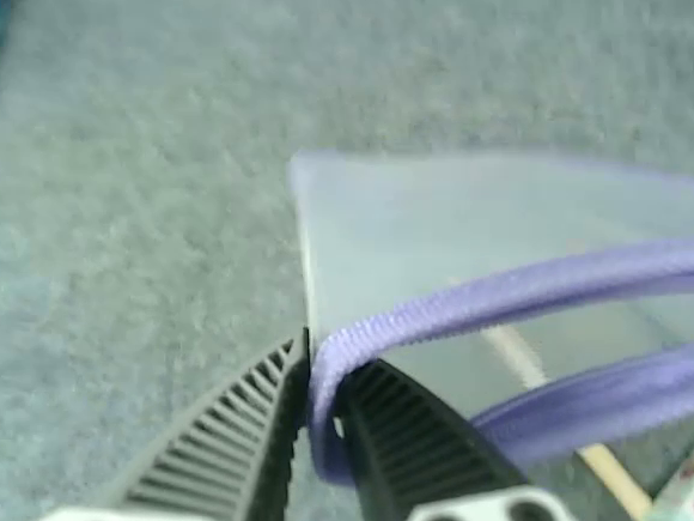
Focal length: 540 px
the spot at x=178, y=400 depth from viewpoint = 27.0cm
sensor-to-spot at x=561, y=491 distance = 24.0cm
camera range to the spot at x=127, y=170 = 32.3cm
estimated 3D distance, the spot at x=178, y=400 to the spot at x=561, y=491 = 18.4cm
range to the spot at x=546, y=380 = 25.4cm
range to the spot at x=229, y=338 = 27.9cm
